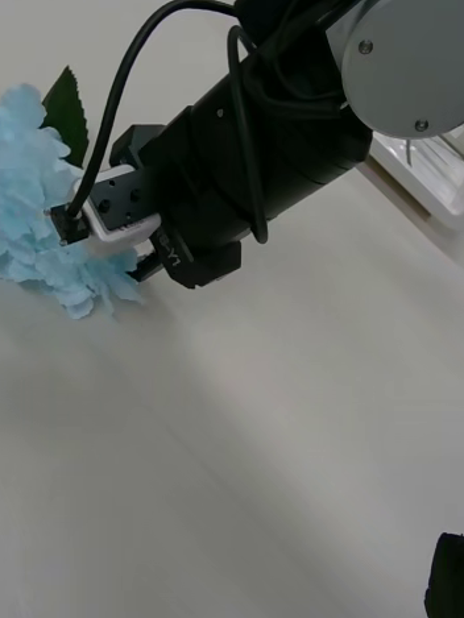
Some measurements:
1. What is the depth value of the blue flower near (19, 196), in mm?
325 millimetres
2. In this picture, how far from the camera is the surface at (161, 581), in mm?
319 millimetres
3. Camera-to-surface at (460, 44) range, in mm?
208 millimetres
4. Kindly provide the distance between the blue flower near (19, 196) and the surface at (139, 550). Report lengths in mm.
237 millimetres
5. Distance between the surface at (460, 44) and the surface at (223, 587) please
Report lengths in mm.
329 millimetres
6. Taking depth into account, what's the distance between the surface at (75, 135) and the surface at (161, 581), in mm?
309 millimetres
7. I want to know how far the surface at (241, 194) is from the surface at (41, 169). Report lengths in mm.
135 millimetres
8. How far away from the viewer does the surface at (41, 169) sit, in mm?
326 millimetres
